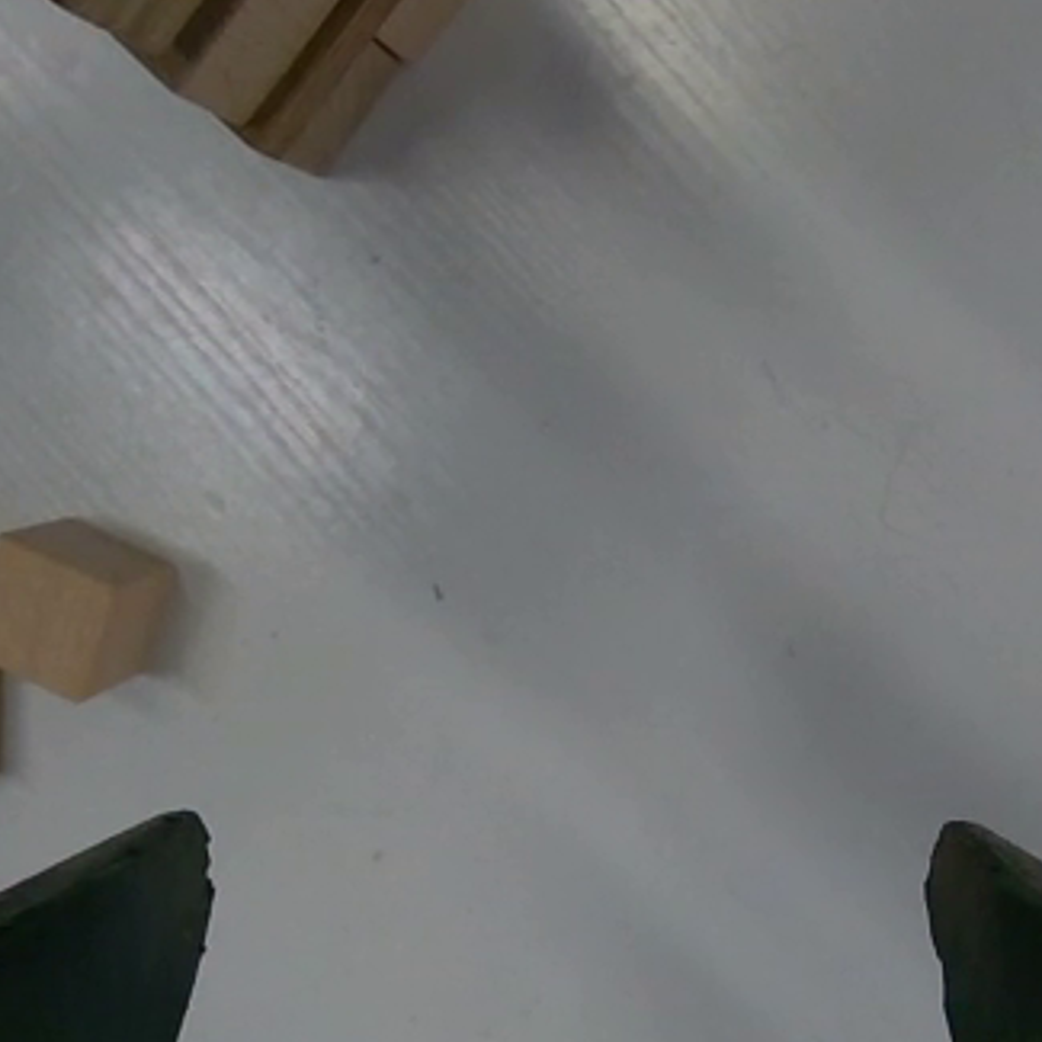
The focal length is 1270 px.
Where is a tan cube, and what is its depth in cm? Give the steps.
Position in the image: (75, 601)
Opposite edges: (37, 682), (102, 531)
Apparent span = √((102 − 37)² + (682 − 531)²) = 164 px
Actual span ≈ 3.8 cm
Depth = focal length × actual span ÷ apparent span = 1270 × 3.8 ÷ 164 = 29.4 cm
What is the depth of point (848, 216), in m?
0.264
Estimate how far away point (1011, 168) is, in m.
0.259
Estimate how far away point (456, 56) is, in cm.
26.5
